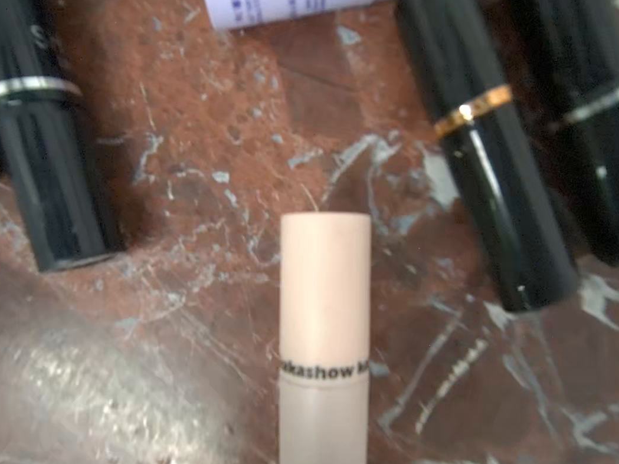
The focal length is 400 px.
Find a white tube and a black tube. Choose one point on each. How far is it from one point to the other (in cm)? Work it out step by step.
White tube: at (326, 240), depth: about 7.3 cm
Black tube: at (467, 95), depth: about 9.2 cm
Difference in the image plane: about 4.7 cm
Depth difference = 9.2 - 7.3 = 1.9 cm
Total distance = sqrt(difference in the image plane^2 + depth difference^2) = sqrt(4.7^2 + 1.9^2) = 5.1 cm
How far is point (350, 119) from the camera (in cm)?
10.9
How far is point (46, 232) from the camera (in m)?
0.093
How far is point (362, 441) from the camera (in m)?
0.081
